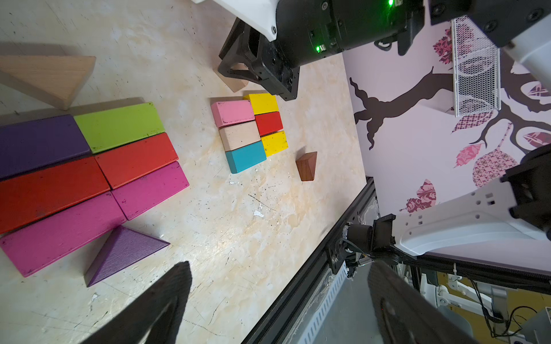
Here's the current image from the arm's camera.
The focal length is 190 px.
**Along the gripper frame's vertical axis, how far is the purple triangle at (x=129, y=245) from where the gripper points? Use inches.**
down: 1.5

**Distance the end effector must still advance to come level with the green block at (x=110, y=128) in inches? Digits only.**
3.9

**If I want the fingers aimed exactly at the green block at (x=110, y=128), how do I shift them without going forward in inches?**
left: 5.6, up: 1.6

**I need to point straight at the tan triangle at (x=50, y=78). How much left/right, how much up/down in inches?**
left: 6.2, up: 3.1

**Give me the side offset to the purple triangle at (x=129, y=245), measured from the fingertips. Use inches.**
left: 4.7

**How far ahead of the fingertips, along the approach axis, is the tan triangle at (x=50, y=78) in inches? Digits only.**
3.2

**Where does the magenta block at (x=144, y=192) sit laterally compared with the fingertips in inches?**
left: 4.9

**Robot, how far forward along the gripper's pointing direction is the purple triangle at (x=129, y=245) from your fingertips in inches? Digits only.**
1.9

